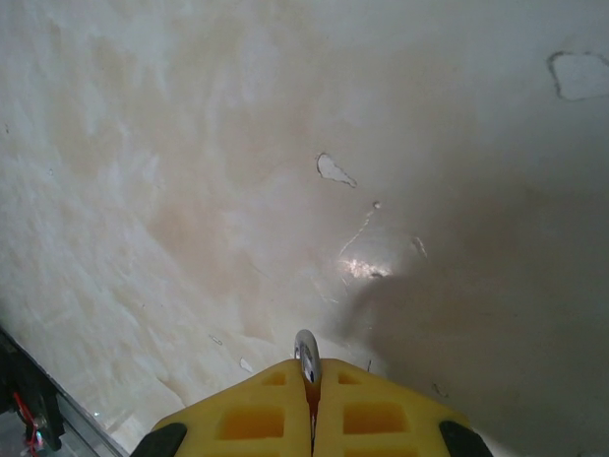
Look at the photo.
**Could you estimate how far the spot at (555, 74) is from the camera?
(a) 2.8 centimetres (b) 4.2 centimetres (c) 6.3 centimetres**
c

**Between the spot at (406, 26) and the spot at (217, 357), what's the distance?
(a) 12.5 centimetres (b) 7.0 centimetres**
a

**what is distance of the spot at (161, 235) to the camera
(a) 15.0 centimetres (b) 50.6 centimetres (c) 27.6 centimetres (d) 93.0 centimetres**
a

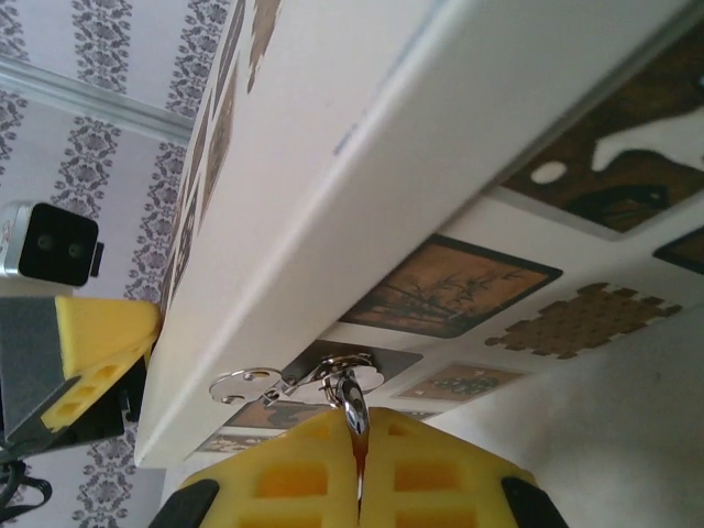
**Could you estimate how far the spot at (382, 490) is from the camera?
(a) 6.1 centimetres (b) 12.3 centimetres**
a

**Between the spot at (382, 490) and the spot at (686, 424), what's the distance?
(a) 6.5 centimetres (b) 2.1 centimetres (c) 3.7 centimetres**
a

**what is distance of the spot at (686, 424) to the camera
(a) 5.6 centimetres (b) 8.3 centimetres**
b

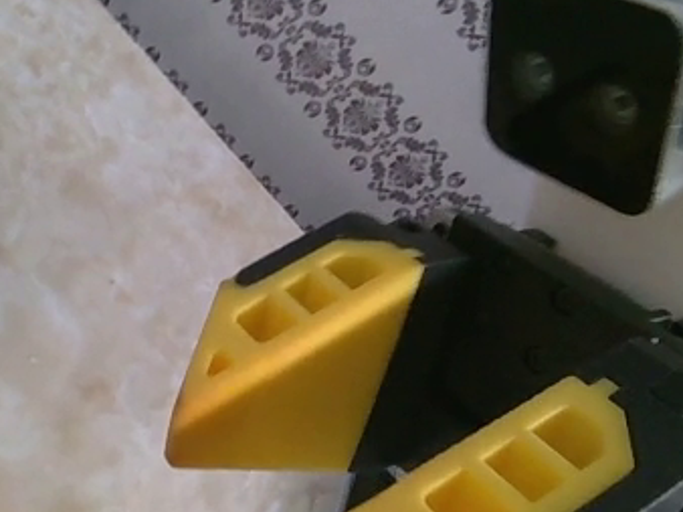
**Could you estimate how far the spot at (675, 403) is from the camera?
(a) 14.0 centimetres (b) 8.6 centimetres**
a

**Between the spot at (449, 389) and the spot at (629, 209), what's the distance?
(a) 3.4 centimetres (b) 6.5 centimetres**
b

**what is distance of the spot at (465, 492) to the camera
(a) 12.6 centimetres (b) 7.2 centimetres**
a

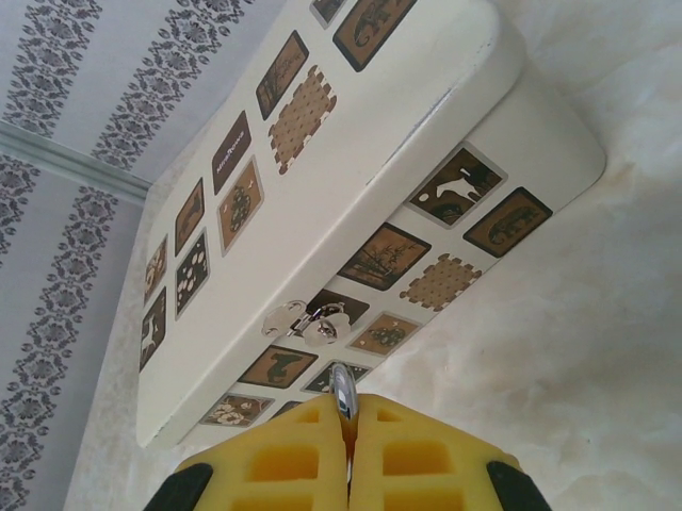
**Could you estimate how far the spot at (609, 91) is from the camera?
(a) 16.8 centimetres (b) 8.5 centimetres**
a

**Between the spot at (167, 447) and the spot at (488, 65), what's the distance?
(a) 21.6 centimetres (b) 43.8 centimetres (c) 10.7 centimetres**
a

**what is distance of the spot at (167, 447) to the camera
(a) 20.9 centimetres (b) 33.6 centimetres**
a

